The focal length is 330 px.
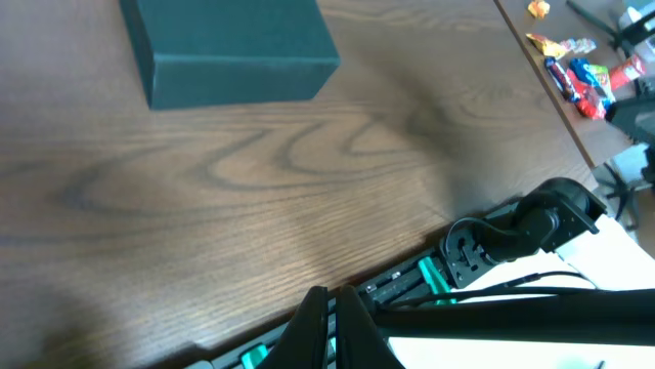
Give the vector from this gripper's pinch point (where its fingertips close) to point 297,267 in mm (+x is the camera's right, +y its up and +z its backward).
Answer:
(-35, -54, -264)

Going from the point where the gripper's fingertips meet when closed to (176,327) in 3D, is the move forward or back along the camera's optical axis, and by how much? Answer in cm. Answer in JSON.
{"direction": "forward", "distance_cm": 19.0}

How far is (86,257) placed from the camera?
0.272m

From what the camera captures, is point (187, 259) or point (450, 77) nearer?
point (187, 259)

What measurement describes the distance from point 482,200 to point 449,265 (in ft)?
0.603

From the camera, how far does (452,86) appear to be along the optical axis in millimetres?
643

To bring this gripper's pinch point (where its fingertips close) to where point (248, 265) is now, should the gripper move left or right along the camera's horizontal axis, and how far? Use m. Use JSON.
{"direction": "left", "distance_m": 0.082}

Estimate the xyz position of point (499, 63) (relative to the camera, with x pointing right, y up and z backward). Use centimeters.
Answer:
(40.4, 29.1, -78.6)

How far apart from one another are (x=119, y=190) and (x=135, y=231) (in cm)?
4.1

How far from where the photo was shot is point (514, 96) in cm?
76.2

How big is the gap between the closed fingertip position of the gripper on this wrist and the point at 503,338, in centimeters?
16.9

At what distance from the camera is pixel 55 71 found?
0.309 metres

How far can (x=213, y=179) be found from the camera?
347 mm

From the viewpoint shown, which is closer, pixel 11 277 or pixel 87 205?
pixel 11 277

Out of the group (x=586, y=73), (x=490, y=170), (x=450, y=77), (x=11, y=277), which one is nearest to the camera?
(x=11, y=277)

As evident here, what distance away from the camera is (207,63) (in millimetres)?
301

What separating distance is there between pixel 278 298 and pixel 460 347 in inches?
9.74

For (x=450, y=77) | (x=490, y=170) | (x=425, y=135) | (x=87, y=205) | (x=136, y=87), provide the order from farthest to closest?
(x=450, y=77) > (x=490, y=170) > (x=425, y=135) > (x=136, y=87) > (x=87, y=205)

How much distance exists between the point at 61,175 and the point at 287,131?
22.8cm

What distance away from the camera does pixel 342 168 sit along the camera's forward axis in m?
0.438

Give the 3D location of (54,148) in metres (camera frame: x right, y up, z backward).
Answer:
(-0.241, 0.033, -0.287)

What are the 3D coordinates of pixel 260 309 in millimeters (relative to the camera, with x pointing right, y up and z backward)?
(-68, -121, -325)

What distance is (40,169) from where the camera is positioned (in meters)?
0.277

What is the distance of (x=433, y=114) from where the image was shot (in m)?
0.580

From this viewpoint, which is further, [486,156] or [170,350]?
[486,156]

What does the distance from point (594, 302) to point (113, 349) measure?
0.327m

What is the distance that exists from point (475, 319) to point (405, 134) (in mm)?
348
